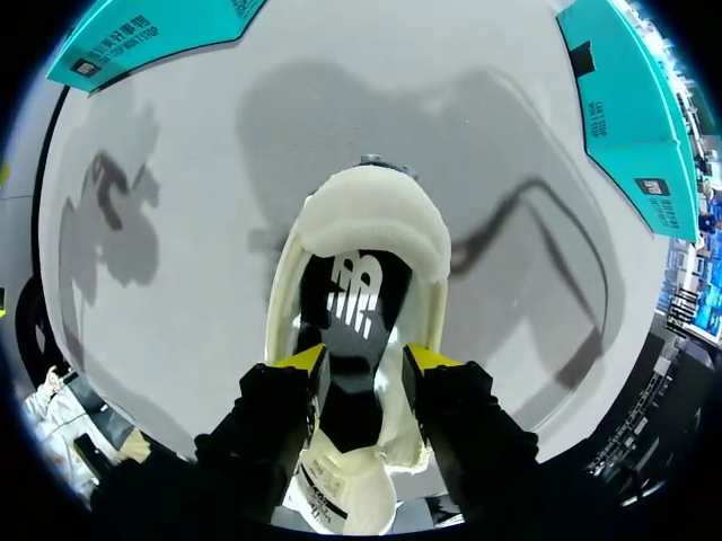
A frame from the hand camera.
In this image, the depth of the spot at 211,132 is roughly 15cm.
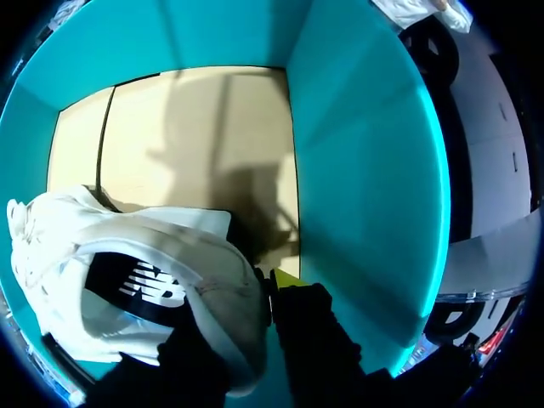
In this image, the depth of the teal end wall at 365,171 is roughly 7cm.
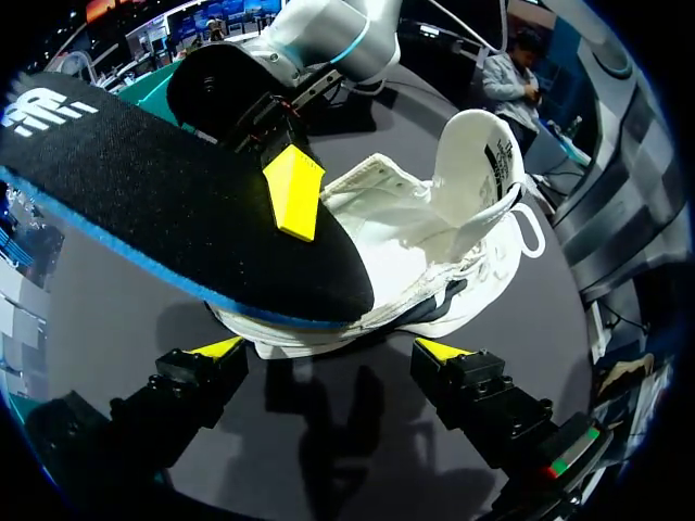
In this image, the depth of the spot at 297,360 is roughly 18cm.
